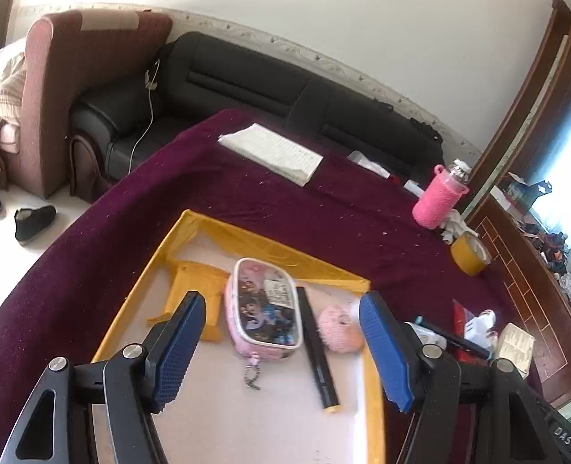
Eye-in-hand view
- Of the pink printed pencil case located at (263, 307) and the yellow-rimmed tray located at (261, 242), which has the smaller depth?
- the pink printed pencil case
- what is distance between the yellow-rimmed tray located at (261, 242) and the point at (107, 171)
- 1056 millimeters
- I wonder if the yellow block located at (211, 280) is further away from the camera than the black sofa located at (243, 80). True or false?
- false
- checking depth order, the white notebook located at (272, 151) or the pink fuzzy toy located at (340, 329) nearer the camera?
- the pink fuzzy toy
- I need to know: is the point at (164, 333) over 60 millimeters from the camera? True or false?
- true
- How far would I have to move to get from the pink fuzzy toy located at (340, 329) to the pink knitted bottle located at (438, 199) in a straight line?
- 461 millimeters
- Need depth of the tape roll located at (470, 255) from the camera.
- 526 millimeters
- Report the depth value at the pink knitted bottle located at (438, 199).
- 559 millimeters
